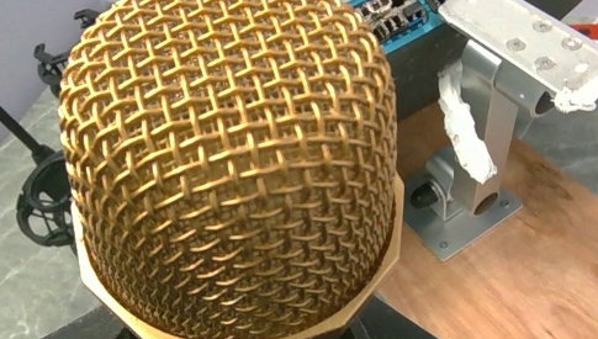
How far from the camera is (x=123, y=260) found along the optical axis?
6.6cm

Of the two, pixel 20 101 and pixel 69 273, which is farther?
pixel 20 101

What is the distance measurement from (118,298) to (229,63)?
0.121 feet

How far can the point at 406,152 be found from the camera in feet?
1.982

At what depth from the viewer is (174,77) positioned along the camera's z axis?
61 millimetres

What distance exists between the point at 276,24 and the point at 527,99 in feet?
0.947

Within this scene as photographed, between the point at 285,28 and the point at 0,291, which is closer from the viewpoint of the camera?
the point at 285,28

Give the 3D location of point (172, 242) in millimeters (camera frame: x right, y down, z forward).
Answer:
(-15, 8, 61)

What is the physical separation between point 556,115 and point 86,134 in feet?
2.054

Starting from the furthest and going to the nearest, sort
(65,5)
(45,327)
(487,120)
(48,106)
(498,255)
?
(65,5), (48,106), (45,327), (498,255), (487,120)

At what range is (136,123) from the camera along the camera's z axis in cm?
5.9

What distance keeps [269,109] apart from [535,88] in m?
0.280

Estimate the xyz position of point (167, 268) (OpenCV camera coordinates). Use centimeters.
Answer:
(-1.6, 1.2, 6.4)

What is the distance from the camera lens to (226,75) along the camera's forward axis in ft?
0.203

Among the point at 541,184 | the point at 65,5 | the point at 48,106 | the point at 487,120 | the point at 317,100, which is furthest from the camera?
the point at 65,5

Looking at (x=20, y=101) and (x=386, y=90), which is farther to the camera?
(x=20, y=101)

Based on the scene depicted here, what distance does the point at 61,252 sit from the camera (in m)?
0.646

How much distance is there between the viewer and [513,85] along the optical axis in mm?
322

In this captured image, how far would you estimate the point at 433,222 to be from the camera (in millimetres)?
537

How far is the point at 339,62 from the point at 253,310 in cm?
3.3

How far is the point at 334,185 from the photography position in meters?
0.063

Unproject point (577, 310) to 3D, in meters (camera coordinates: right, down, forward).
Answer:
(0.237, 0.120, 0.458)

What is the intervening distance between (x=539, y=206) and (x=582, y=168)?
73 millimetres
